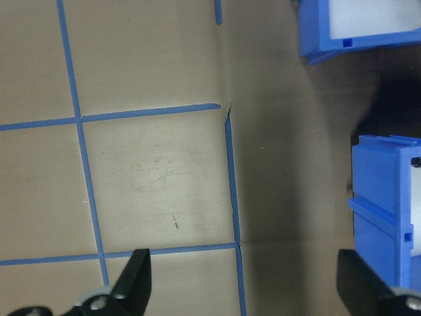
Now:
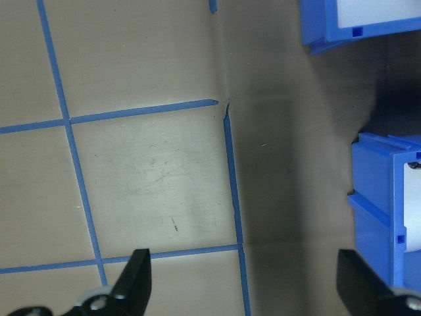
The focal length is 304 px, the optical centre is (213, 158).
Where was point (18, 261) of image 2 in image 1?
[23, 253]
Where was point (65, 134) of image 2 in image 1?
[76, 132]
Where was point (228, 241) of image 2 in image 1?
[226, 240]
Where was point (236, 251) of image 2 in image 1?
[233, 249]
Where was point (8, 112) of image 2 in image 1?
[24, 109]
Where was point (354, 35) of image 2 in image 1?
[344, 45]
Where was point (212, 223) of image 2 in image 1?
[211, 221]
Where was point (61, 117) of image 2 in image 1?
[73, 115]
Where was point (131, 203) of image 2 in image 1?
[134, 199]
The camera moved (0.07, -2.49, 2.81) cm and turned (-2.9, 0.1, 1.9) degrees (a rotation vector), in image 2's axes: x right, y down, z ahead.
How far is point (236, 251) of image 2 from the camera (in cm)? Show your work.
In image 1: (233, 249)
Lens distortion: small
Corrected for the turn = (233, 249) rotated by (2.9, -0.1, -1.9) degrees = (235, 232)
Disparity in y = 232 − 251 = -19 px
Pixels from centre = 232 − 158 = 74 px
Depth = (focal length × move down − pixels from centre × move ahead) / disparity = (304 × (-2.49) − 74 × 2.81) / (-19) = (-756.96 − 207.94) / (-19) = -964.9 / (-19) = 50.8 cm
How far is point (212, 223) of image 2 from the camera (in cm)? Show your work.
In image 1: (211, 221)
Lens distortion: small
Corrected for the turn = (211, 221) rotated by (2.9, -0.1, -1.9) degrees = (212, 205)
Disparity in y = 205 − 223 = -18 px
Pixels from centre = 205 − 158 = 47 px
Depth = (focal length × move down − pixels from centre × move ahead) / disparity = (304 × (-2.49) − 47 × 2.81) / (-18) = (-756.96 − 132.07) / (-18) = -889.03 / (-18) = 49.4 cm
